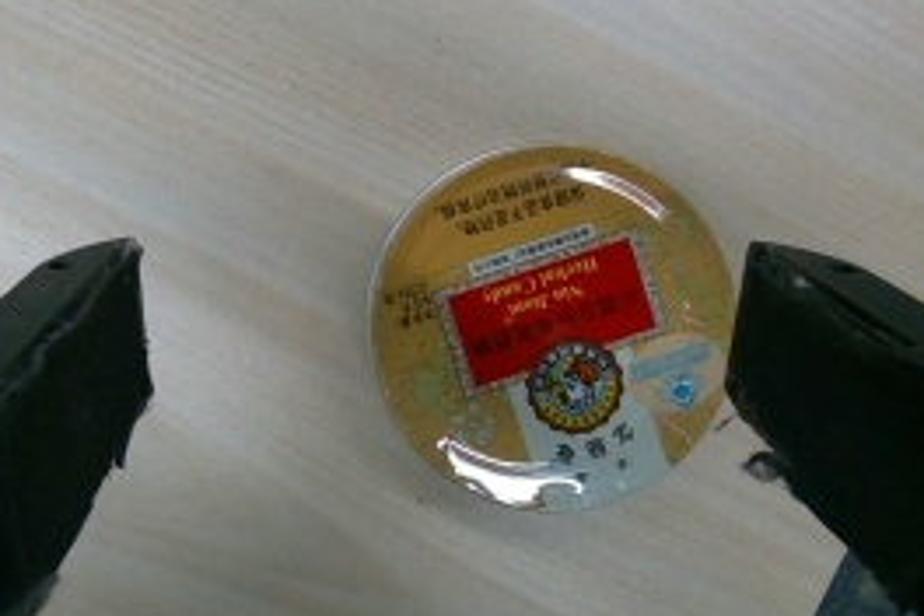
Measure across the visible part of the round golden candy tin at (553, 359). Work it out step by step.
Physical size ≈ 6.9 cm
Endpoints: (553, 148), (553, 509)
Size in pixels = 509 − 148 = 361 px
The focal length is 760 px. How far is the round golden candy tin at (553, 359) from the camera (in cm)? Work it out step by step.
Distance from the camera = focal length × physical size / size in pixels = 760 × 6.9 / 361 = 14.5 cm
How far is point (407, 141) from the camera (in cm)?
16.6
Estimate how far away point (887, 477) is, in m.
0.071
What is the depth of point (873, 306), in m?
0.077
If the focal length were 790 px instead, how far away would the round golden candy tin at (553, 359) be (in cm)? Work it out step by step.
Distance from the camera = focal length × physical size / size in pixels = 790 × 6.9 / 361 = 15.1 cm
